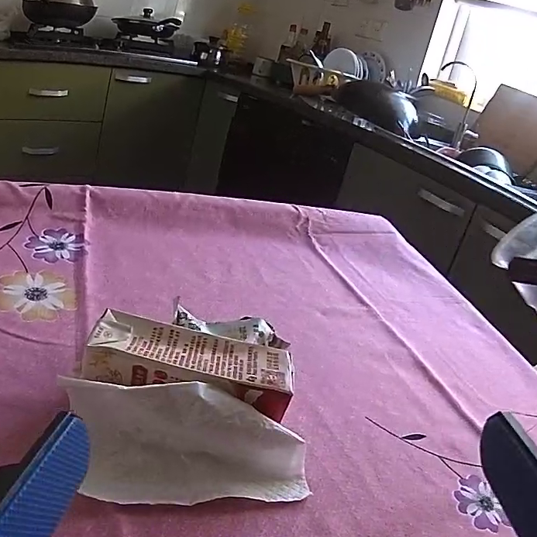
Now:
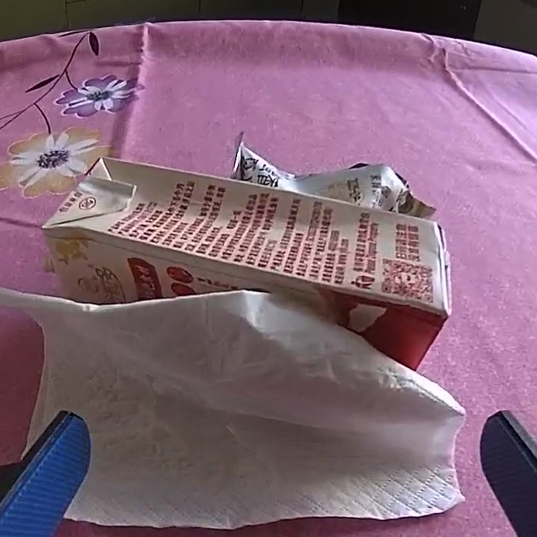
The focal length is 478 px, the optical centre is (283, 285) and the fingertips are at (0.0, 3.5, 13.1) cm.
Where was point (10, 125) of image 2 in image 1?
out of view
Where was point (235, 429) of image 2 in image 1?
[185, 458]
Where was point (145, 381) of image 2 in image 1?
[135, 433]
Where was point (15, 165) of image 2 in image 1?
[8, 294]
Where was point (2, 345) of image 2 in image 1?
[36, 414]
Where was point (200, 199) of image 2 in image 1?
[166, 336]
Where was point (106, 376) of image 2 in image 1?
[111, 430]
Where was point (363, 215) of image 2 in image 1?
[250, 347]
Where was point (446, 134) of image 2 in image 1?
[304, 289]
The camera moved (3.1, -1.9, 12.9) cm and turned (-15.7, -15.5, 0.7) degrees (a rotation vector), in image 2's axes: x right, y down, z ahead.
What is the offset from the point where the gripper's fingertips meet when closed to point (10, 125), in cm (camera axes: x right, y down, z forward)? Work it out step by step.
Same point in image 1: out of view, so can't triangulate
Estimated depth ≈ 26.5 cm
Right of the camera ≈ -18.0 cm
Down from the camera ≈ -10.6 cm
Offset = (right, down, depth) - fingertips = (-18.0, -10.6, 26.5) - (0.0, 3.5, 13.1) = (-18.0, -14.1, 13.4) cm
Between the fingers? no
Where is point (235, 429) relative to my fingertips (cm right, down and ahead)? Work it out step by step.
Same point in image 1: (185, 458)
Lens distortion: too large to triangulate
Estimated depth ≈ 13.4 cm
Right of the camera ≈ -1.4 cm
Down from the camera ≈ 4.2 cm
Offset = (right, down, depth) - fingertips = (-1.4, 4.2, 13.4) - (0.0, 3.5, 13.1) = (-1.4, 0.7, 0.3) cm
Between the fingers? yes
